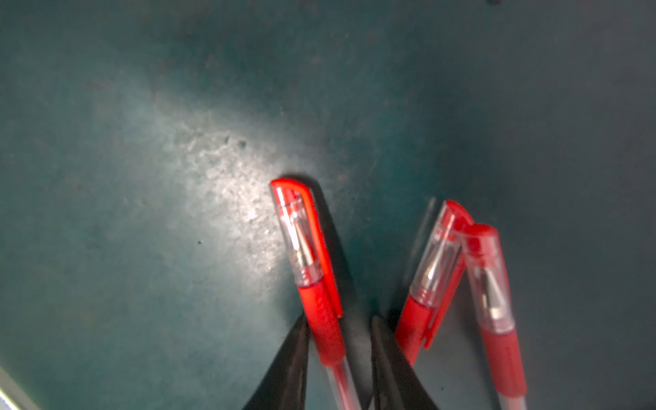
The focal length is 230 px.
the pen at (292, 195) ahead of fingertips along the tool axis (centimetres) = 1.0
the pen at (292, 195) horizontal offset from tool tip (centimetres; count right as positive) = -1.5
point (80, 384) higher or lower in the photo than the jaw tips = lower
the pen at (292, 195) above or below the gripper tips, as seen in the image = above
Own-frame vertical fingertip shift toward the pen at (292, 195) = up
